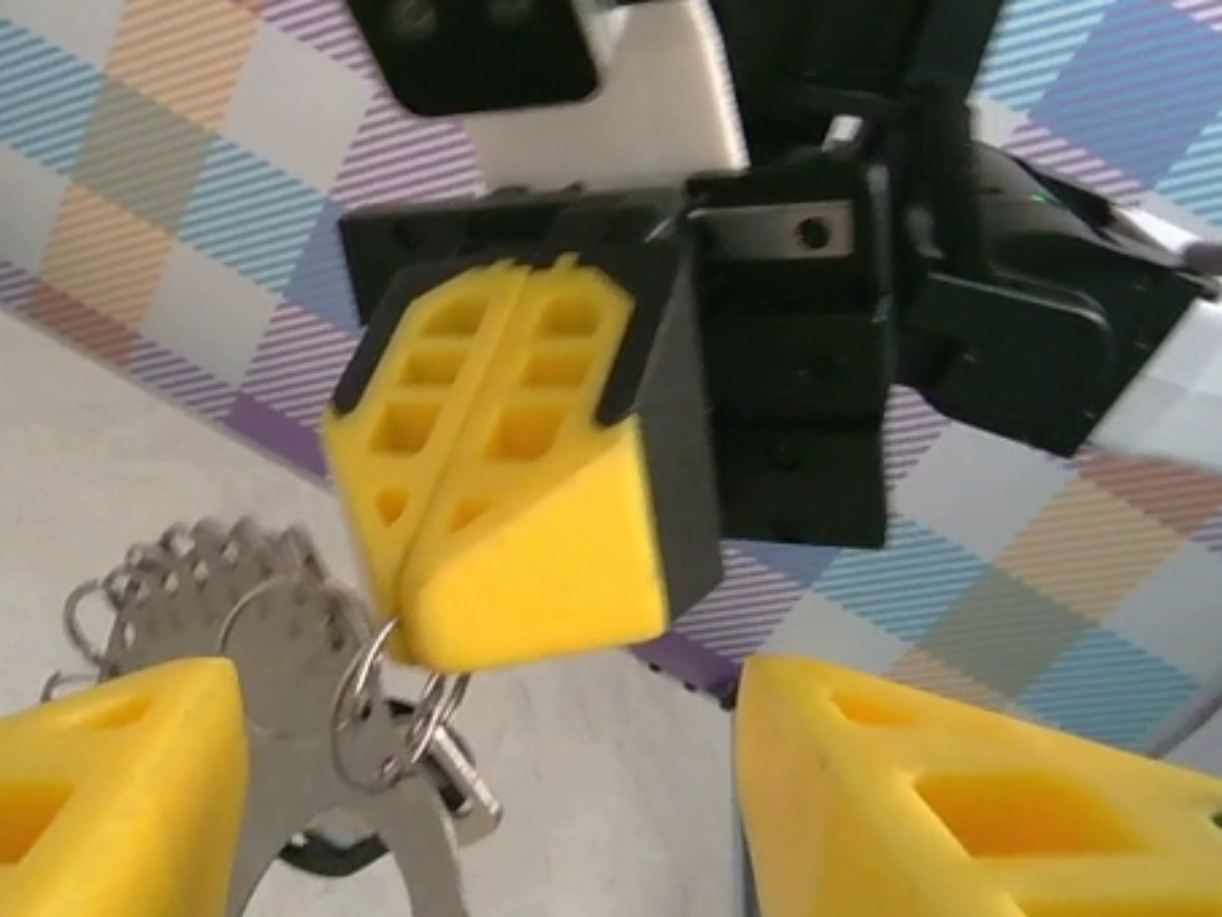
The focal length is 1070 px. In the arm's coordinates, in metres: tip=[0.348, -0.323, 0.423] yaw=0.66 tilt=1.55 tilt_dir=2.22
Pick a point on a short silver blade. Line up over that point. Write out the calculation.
Short silver blade: at (455, 780)
Spot straight below the gripper: below the picture
Offset right in the picture ~ 0.018 m
Offset up in the picture ~ 0.033 m
Picture right, in the arm's axes = (cos(yaw), sin(yaw)) = (cos(0.66), sin(0.66)) = (0.790, 0.613)
Picture up, in the arm's axes = (-sin(yaw), cos(yaw)) = (-0.613, 0.790)
Move = offset right * picture right + offset up * picture up = 0.018 * (0.790, 0.613) + 0.033 * (-0.613, 0.790) = (-0.006, 0.037) m
Goal = tip + move = (0.348, -0.323) + (-0.006, 0.037) = (0.342, -0.286) m
Length of the move = sqrt((-0.006)**2 + 0.037**2) = 0.037 m
Lined up already (within 0.02 m)? 0.037 >= 0.02, so no
